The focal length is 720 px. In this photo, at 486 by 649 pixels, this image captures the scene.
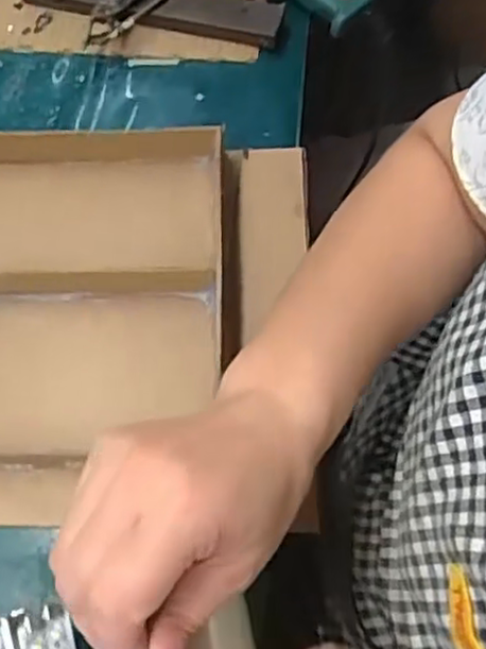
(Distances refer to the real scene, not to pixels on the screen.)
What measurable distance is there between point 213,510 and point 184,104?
1.158 feet

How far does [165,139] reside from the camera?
1.575 ft

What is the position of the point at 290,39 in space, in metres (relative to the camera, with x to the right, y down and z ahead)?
(0.033, -0.209, 0.531)

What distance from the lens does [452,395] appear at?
1.015 ft

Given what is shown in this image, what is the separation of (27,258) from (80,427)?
140mm

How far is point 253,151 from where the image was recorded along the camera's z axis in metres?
0.501

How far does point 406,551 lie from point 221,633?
3.81 inches

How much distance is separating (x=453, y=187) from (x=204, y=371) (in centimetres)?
17.6

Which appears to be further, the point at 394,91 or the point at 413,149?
the point at 394,91

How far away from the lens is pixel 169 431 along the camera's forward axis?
290 mm

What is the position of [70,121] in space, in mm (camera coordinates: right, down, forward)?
(-127, -148, 515)

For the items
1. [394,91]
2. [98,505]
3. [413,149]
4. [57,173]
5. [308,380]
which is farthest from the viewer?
[394,91]

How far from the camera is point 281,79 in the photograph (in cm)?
52.1

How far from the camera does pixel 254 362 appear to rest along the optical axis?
0.343 meters

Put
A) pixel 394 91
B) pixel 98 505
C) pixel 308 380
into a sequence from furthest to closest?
1. pixel 394 91
2. pixel 308 380
3. pixel 98 505

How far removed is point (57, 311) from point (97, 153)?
118mm

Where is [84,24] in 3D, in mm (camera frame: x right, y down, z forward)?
(-123, -231, 541)

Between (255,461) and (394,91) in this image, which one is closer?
(255,461)

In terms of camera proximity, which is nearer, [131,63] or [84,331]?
[84,331]

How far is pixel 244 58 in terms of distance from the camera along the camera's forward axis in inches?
20.99

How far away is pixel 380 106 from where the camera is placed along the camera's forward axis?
1.392 metres

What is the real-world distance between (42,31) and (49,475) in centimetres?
34.7

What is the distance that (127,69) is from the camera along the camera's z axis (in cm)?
53.7
